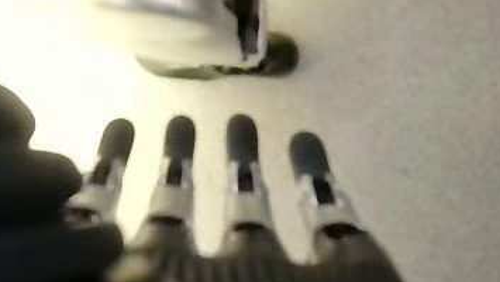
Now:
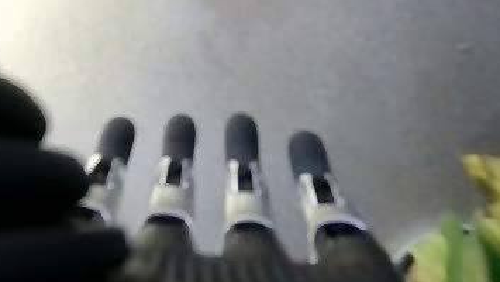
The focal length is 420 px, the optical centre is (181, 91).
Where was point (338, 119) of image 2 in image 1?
out of view
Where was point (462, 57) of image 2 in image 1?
out of view
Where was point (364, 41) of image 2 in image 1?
out of view
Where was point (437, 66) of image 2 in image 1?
out of view
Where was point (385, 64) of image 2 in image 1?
out of view
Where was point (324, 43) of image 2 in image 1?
[493, 116]
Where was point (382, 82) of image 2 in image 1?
out of view
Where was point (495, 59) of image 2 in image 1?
out of view
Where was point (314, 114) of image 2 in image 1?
out of view
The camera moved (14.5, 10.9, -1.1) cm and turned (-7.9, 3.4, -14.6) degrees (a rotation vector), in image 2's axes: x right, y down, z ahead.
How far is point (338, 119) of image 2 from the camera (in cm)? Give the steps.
Match in image 1: out of view, so can't triangulate
Depth by eye ≈ 54.8 cm
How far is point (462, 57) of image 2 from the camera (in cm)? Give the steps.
Match in image 1: out of view, so can't triangulate
Depth by eye ≈ 53.5 cm
